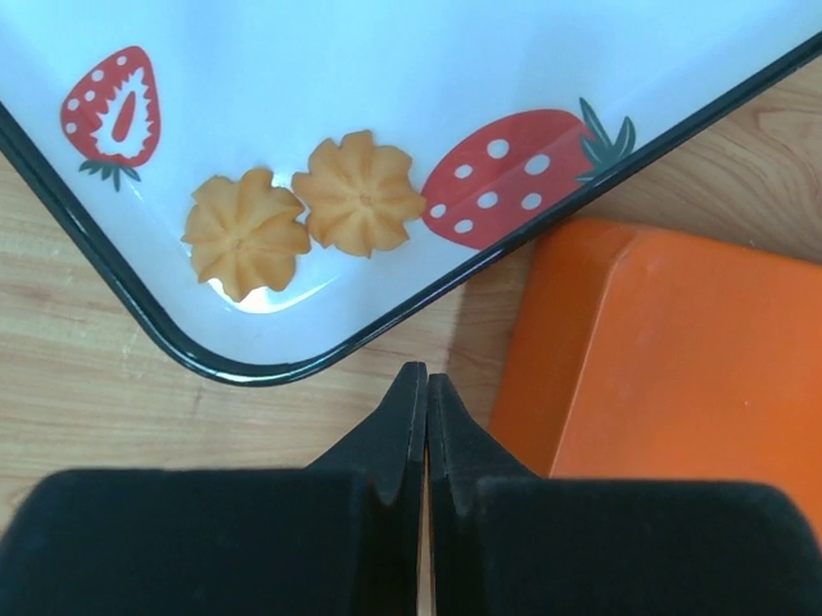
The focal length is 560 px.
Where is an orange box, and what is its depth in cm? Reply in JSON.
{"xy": [719, 359], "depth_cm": 15.6}
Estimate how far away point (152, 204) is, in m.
0.188
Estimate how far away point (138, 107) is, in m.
0.182
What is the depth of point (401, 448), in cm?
8.9
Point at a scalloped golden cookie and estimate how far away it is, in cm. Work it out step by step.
Position in the image: (247, 236)
Opposite edges: (191, 245), (302, 224)
Apparent span = sqrt((302 - 191)^2 + (245 - 224)^2) = 113 px
Physical span ≈ 3.9 cm
Depth = focal length * physical span / apparent span = 560 * 3.9 / 113 = 19.3 cm
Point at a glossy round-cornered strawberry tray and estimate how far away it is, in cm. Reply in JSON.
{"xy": [288, 157], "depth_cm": 19.1}
